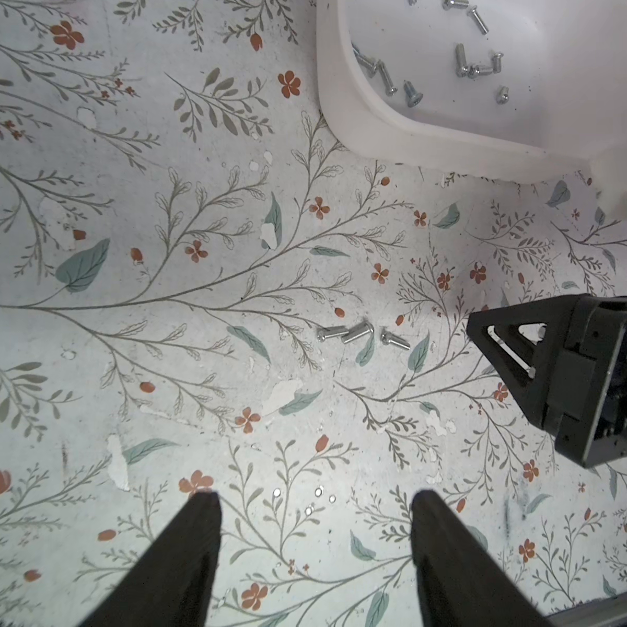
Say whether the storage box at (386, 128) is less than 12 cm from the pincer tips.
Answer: No.
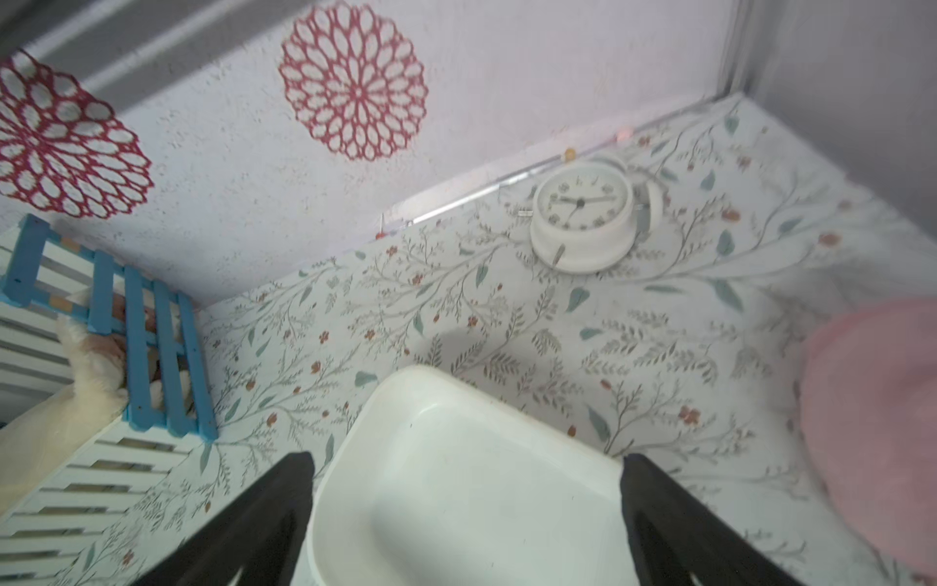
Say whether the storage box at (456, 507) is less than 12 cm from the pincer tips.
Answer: No.
